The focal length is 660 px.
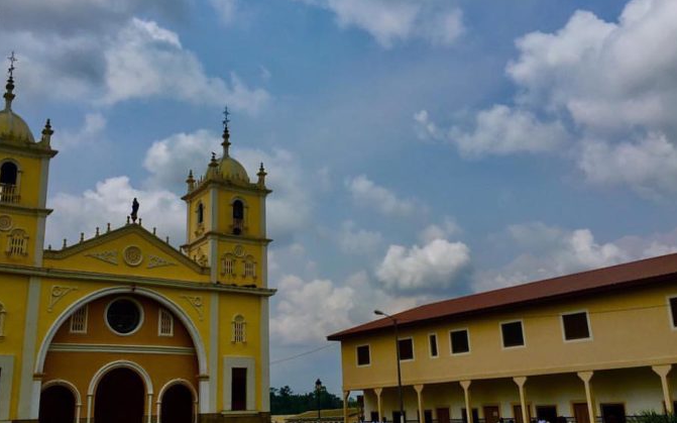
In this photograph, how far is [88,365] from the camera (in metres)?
26.8

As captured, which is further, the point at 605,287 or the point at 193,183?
the point at 193,183

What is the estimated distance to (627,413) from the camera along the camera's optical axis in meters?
24.0

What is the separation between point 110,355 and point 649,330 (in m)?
20.6

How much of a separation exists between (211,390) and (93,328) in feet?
18.8

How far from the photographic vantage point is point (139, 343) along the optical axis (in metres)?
28.3

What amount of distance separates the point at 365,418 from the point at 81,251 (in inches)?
673

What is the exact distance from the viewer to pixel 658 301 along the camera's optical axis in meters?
22.4

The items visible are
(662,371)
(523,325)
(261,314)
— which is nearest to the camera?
(662,371)

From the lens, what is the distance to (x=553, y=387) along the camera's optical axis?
86.7ft

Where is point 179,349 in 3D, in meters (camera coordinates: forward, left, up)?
(29.34, 7.12, -6.17)

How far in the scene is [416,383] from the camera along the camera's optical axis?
98.7 feet

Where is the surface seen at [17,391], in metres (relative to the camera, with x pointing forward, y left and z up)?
(23.95, 11.79, -6.60)

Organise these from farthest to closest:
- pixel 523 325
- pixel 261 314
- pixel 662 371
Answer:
1. pixel 261 314
2. pixel 523 325
3. pixel 662 371

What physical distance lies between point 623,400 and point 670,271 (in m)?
5.28

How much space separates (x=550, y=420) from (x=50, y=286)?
806 inches

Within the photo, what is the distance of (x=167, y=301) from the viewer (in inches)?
1134

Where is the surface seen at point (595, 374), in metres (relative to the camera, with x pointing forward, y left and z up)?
(25.14, -9.67, -6.11)

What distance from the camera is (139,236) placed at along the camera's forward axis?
29050 millimetres

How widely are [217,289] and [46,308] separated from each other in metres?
7.55

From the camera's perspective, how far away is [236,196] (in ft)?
108

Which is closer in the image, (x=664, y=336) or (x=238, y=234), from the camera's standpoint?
(x=664, y=336)

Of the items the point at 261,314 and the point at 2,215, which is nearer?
the point at 2,215
